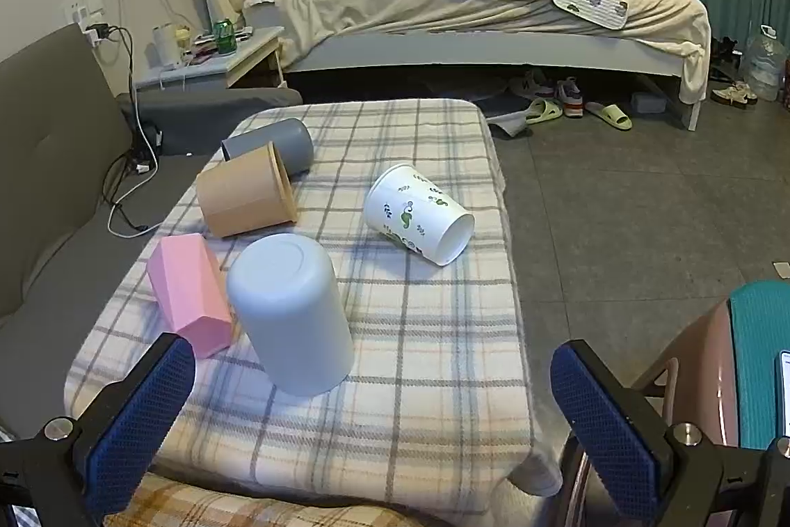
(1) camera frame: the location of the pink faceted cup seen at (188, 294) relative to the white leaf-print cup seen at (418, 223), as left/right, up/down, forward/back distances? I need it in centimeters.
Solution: Left: 18.4 cm / down: 5.6 cm / back: 5.1 cm
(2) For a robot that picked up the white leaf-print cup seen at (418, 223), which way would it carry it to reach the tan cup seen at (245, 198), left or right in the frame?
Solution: Left
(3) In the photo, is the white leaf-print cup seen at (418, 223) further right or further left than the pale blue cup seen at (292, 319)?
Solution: Right
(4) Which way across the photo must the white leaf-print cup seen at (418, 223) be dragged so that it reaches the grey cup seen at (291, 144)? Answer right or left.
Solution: Left
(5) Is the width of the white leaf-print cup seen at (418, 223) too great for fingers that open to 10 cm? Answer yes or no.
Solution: No
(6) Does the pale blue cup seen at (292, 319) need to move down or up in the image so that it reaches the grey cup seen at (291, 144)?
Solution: Up
